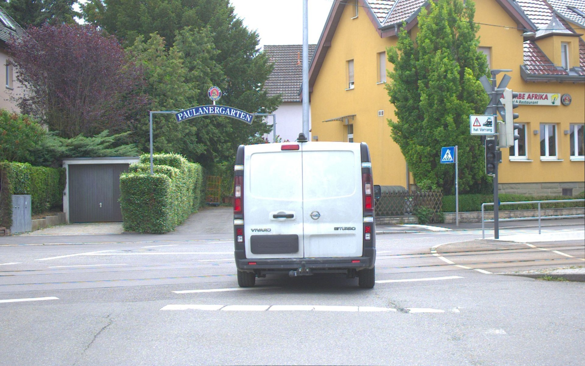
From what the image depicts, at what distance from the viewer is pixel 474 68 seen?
41167 mm

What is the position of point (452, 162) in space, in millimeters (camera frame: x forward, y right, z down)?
(38444, 5977, -618)

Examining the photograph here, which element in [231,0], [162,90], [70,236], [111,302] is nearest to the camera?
[111,302]

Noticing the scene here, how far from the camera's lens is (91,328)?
1049cm

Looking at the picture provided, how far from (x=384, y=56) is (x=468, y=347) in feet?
118

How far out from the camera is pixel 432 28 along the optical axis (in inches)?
1578

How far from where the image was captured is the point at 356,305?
12378 mm

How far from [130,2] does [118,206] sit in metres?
17.8

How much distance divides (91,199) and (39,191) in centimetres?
411

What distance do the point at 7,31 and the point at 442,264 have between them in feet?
99.6

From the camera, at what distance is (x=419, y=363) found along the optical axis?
8.44 meters

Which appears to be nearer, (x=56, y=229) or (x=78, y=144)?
(x=56, y=229)

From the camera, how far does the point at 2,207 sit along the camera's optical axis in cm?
3234

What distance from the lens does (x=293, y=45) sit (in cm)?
7974

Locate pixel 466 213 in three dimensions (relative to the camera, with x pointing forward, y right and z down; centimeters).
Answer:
(3798, 642, 122)

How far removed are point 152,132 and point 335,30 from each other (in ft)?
31.2

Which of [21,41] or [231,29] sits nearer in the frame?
[21,41]

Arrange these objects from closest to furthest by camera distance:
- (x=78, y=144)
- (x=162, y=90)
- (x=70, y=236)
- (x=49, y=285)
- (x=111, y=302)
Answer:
(x=111, y=302) → (x=49, y=285) → (x=70, y=236) → (x=78, y=144) → (x=162, y=90)

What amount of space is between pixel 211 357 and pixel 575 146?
126 ft

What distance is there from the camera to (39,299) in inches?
505

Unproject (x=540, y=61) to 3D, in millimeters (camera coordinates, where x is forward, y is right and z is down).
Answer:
(44248, 10615, -4950)

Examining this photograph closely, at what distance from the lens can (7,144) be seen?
36.6 meters

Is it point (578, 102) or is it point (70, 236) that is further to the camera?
point (578, 102)
